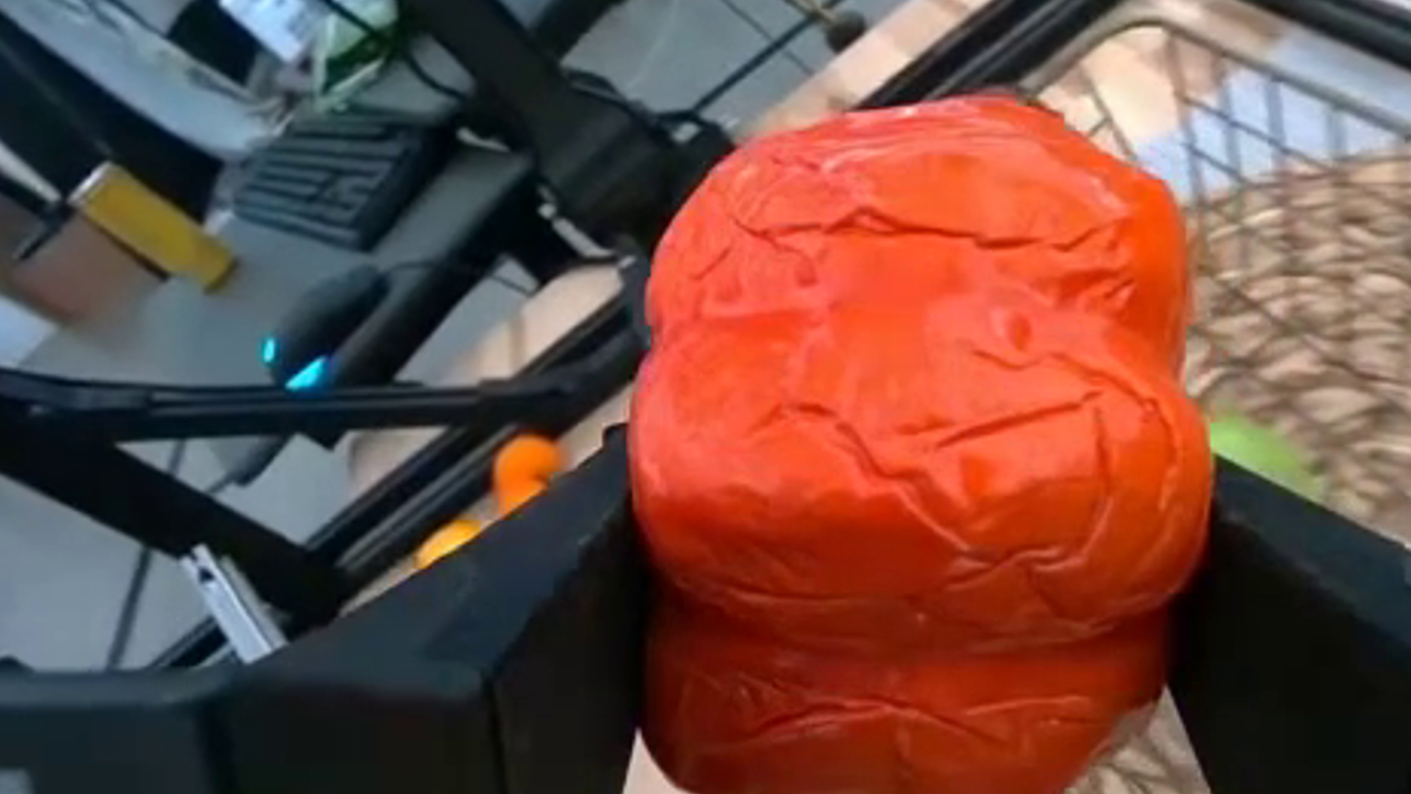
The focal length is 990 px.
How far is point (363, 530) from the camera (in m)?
0.715
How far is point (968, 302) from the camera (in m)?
0.081
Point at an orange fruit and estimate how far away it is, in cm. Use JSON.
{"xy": [527, 460], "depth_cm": 62.1}
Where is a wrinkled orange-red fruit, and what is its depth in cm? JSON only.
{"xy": [925, 466], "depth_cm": 7.3}
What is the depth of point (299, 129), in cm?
116.2
